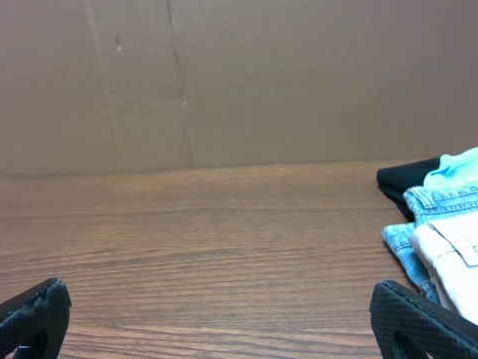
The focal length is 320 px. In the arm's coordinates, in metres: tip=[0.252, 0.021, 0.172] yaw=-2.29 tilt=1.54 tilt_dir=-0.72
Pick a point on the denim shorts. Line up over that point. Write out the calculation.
Denim shorts: pixel (464, 195)
Spot straight below the gripper: below the picture
Offset right in the picture ≈ 0.267 m
Offset up in the picture ≈ 0.251 m
Picture right, in the arm's axes = (cos(yaw), sin(yaw)) = (cos(-2.29), sin(-2.29)) = (-0.659, -0.752)
Picture up, in the arm's axes = (-sin(yaw), cos(yaw)) = (0.752, -0.659)
Move = offset right * picture right + offset up * picture up = 0.267 * (-0.659, -0.752) + 0.251 * (0.752, -0.659) = (0.013, -0.366) m
Goal = tip + move = (0.252, 0.021) + (0.013, -0.366) = (0.265, -0.345) m
Length of the move = sqrt(0.013^2 + (-0.366)^2) = 0.366 m
Already lined up (within 0.02 m)? 0.366 >= 0.02, so no
